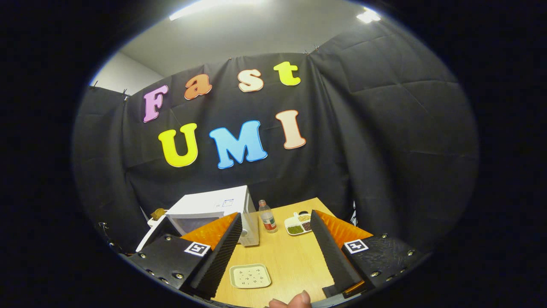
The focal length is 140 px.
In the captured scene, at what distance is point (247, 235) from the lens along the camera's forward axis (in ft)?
1.50

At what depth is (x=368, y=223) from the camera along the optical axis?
24.42 inches

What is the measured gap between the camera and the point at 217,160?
2.730ft

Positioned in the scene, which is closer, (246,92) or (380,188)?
(380,188)

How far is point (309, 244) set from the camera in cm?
45.5

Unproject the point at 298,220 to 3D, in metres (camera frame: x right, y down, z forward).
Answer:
(0.127, 0.363, 0.616)

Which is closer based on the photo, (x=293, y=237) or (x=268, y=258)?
(x=268, y=258)

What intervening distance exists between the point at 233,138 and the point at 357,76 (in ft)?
3.00

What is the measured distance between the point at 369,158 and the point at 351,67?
0.66m

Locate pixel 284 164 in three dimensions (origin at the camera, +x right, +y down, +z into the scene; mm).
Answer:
(73, 54, 908)

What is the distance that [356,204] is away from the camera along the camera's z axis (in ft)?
2.40

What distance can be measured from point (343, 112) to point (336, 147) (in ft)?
0.91

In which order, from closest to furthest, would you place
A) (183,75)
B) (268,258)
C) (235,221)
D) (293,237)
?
(235,221) → (268,258) → (293,237) → (183,75)

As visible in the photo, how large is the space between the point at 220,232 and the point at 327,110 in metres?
1.01

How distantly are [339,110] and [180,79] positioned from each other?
1223 millimetres

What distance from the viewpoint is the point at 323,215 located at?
0.13 meters

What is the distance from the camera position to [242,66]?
0.81 m

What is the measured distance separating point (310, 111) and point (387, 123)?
0.55 meters

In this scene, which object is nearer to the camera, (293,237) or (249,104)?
(293,237)

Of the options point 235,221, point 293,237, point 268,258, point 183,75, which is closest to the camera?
point 235,221

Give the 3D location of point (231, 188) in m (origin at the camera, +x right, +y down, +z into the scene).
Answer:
(-0.226, 0.190, 0.682)

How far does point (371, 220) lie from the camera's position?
0.60m

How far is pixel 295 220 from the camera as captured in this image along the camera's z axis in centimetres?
62.6
